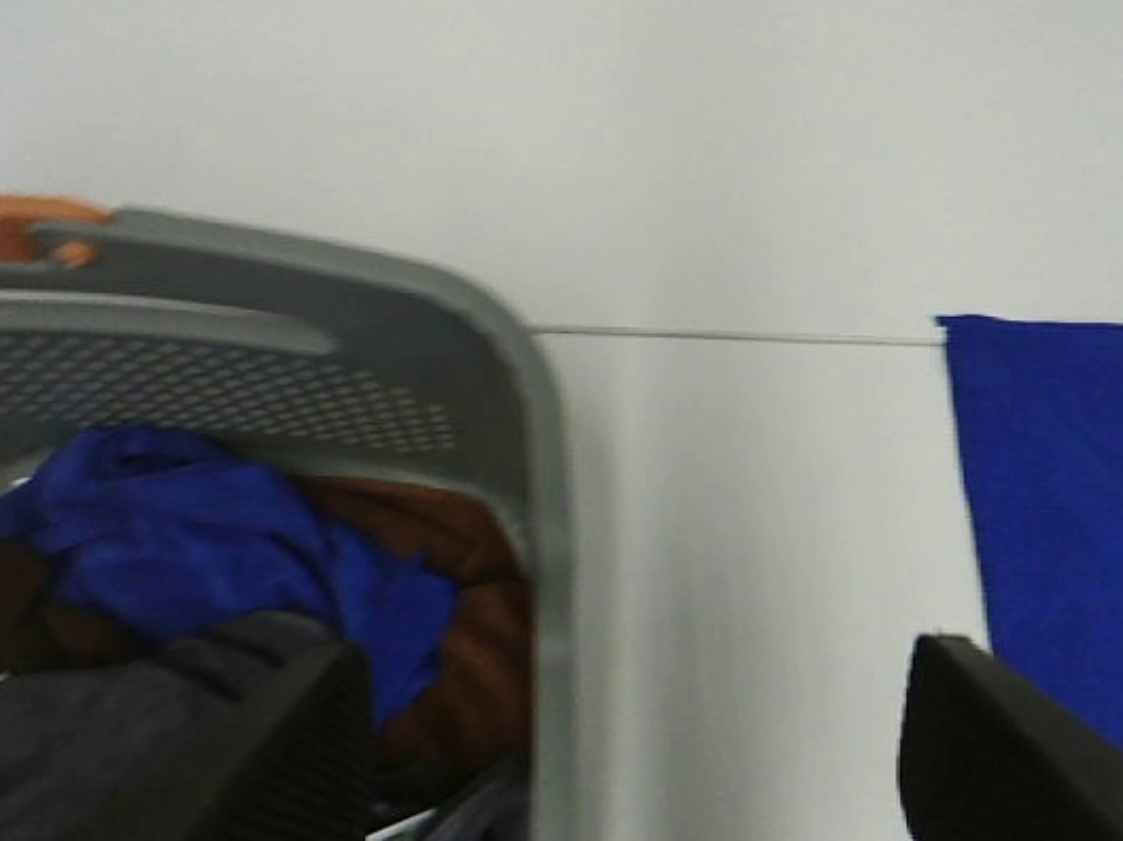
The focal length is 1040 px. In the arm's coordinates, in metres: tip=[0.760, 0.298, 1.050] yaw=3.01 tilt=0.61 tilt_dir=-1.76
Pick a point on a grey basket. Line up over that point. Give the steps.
Grey basket: at (323, 357)
Going straight down, the gripper lands at: (581, 706)
Offset right in the image ~ -0.089 m
Offset up in the image ~ 0.110 m
Image right, in the arm's axes = (cos(yaw), sin(yaw)) = (cos(3.01), sin(3.01)) = (-0.991, 0.131)
Image up, in the arm's axes = (-sin(yaw), cos(yaw)) = (-0.131, -0.991)
Move = offset right * image right + offset up * image up = -0.089 * (-0.991, 0.131) + 0.110 * (-0.131, -0.991) = (0.074, -0.121) m
Target = tip + move = (0.760, 0.298) + (0.074, -0.121) = (0.834, 0.177) m
Length of the move = sqrt(0.074**2 + (-0.121)**2) = 0.142 m
Lined up already (within 0.02 m)? 0.142 >= 0.02, so no
